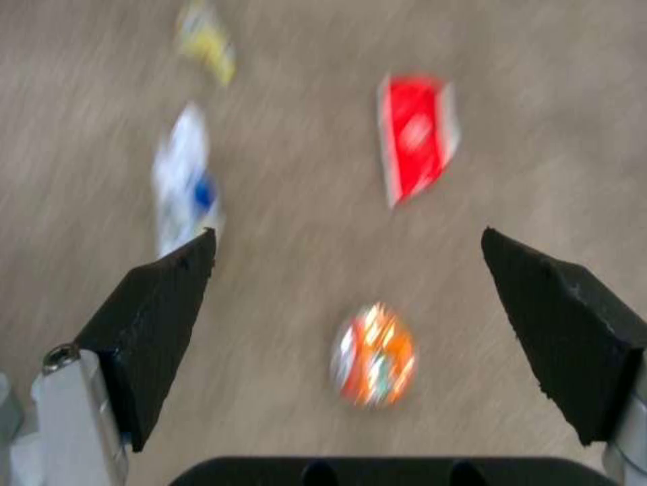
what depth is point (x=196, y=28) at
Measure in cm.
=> 49.8 centimetres
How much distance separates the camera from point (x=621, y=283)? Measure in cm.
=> 60.6 centimetres
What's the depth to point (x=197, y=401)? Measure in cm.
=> 40.7 centimetres
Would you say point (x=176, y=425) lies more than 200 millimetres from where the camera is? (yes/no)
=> Yes
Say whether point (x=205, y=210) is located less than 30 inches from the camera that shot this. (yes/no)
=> Yes
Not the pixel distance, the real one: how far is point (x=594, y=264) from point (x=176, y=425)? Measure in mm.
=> 725 millimetres
